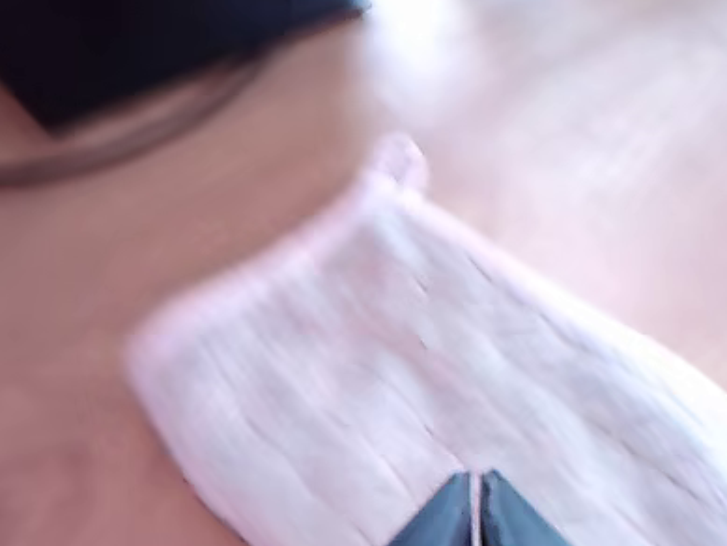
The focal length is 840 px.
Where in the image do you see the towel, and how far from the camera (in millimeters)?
(453, 397), 290 millimeters

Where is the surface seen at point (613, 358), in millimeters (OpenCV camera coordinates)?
(90, 31, 297)

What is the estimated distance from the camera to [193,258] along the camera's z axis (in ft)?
1.120

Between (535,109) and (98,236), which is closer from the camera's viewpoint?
(98,236)

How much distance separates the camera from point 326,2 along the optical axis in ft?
1.521

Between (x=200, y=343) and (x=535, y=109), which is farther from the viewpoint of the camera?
(x=535, y=109)

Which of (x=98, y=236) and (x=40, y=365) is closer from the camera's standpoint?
(x=40, y=365)

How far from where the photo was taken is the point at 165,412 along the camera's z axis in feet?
0.953

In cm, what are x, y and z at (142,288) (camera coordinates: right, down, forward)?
(-8.3, 0.6, 33.1)

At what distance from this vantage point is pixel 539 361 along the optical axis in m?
0.298

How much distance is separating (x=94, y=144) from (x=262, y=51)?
10.0 centimetres

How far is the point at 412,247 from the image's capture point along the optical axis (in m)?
0.342

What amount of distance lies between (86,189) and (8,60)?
10.0 centimetres

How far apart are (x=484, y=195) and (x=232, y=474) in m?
0.163

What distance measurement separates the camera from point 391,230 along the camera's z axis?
34.9 cm

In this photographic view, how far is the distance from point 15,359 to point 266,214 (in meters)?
0.110

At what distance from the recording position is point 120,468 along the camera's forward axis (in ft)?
0.905

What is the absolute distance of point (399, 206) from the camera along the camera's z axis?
0.360 metres
